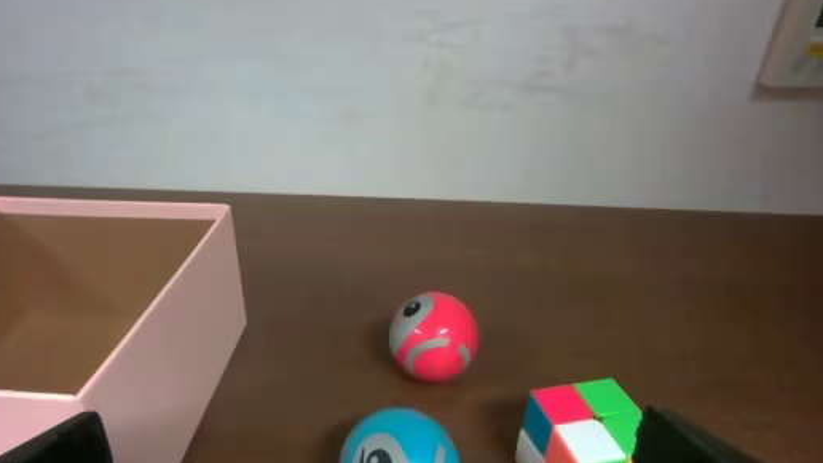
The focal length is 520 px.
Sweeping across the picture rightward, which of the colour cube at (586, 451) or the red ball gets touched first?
the red ball
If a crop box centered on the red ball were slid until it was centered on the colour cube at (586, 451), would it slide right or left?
right
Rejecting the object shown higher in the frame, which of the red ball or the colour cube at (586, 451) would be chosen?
the colour cube
